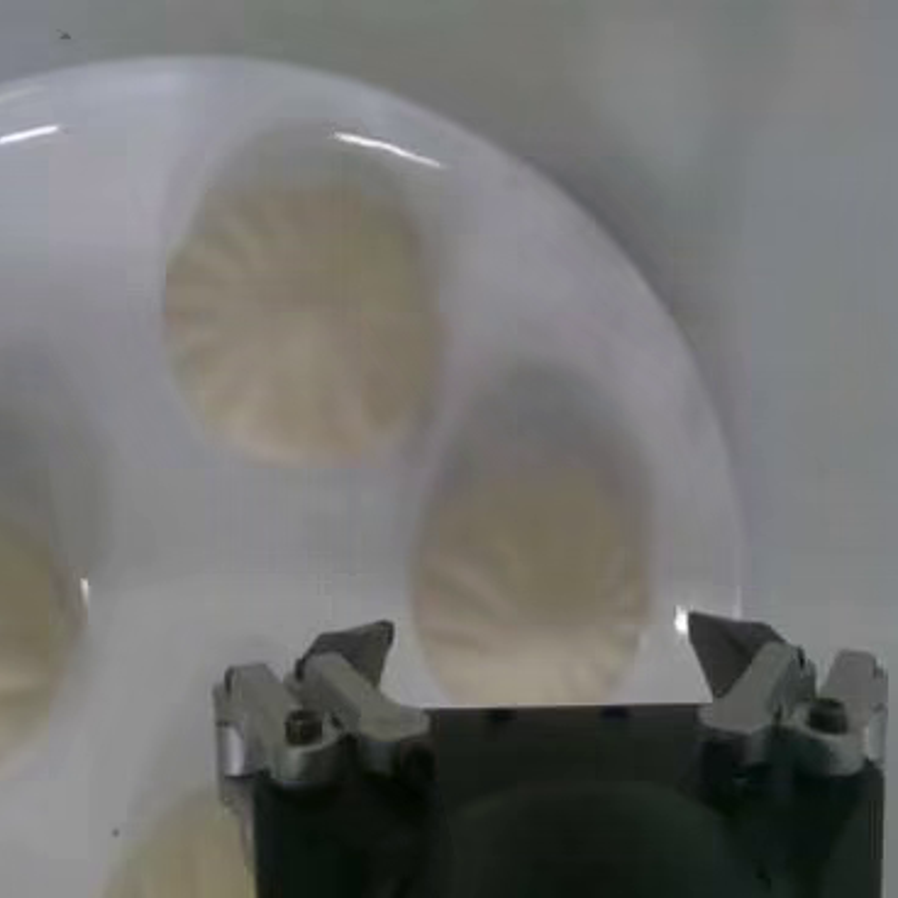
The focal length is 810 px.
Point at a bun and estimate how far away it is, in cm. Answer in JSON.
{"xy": [530, 567], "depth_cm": 27.9}
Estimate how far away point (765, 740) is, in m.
0.155
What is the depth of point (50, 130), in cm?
22.0
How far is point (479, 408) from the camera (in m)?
0.272
